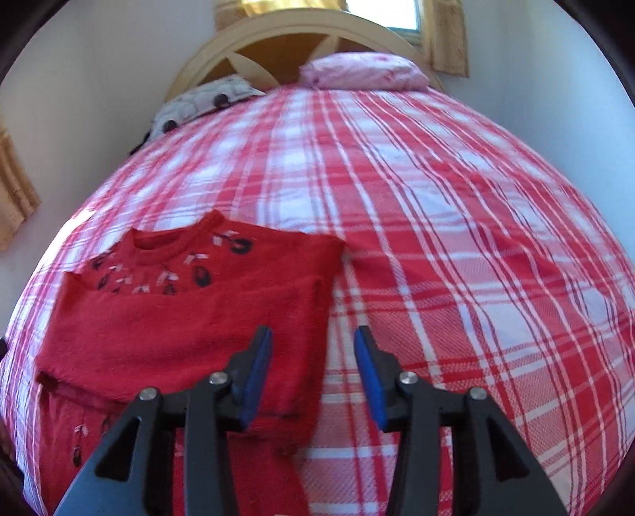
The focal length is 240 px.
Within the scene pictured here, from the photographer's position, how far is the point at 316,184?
310 mm

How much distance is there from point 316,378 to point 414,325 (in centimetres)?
8.2

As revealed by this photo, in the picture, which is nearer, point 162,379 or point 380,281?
point 162,379

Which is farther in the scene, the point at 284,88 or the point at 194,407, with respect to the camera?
the point at 284,88

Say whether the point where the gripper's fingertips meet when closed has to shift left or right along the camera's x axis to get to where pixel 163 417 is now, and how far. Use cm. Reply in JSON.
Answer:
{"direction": "left", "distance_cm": 4.9}

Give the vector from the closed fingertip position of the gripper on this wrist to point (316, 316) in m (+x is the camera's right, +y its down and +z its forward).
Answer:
(0.003, -0.005, 0.035)

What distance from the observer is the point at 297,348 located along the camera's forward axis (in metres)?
0.144

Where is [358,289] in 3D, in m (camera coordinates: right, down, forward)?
(0.040, 0.015, 0.197)

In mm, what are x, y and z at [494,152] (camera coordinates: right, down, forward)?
(390, -251, 359)

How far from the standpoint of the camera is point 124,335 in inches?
6.87

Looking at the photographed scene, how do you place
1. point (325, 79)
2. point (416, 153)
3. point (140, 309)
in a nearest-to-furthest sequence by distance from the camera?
point (140, 309)
point (416, 153)
point (325, 79)

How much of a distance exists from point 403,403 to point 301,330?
9.6 centimetres

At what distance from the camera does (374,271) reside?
20.5cm

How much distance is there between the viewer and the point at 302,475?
0.107m

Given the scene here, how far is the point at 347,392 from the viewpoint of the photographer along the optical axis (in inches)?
5.61

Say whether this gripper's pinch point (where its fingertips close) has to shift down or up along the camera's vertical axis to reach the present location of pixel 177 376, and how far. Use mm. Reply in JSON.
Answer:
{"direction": "down", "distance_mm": 39}

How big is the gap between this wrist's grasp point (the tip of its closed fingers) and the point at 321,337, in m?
0.034

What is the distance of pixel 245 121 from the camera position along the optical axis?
63.1 centimetres

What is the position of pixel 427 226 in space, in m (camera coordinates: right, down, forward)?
(0.124, -0.047, 0.234)

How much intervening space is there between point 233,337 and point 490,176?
16.48 inches

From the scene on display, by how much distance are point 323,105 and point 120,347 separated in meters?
0.781

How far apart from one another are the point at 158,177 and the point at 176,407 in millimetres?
583

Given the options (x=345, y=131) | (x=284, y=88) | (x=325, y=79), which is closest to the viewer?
(x=345, y=131)

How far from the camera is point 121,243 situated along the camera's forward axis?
10.83 inches

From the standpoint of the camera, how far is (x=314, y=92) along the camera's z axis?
800mm

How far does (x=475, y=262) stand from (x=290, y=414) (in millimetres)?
209

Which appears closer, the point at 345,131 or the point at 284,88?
the point at 345,131
